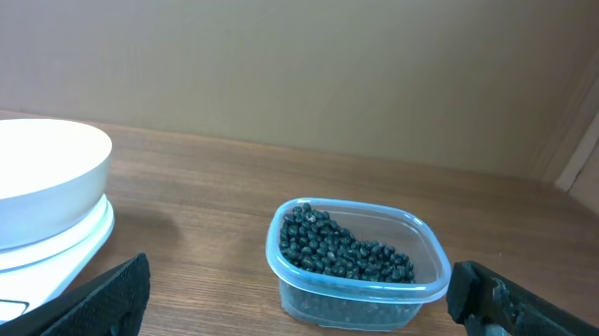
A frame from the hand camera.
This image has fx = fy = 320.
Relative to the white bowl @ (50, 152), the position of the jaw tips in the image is lower.
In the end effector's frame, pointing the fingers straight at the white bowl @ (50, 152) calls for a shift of 0.29 m left and 0.07 m down.
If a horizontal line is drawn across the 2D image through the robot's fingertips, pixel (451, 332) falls below it.
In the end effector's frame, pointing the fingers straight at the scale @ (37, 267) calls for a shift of 0.23 m left and 0.13 m down.
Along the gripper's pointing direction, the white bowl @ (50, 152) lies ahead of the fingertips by 0.25 m.
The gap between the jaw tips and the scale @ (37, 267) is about 0.30 m.
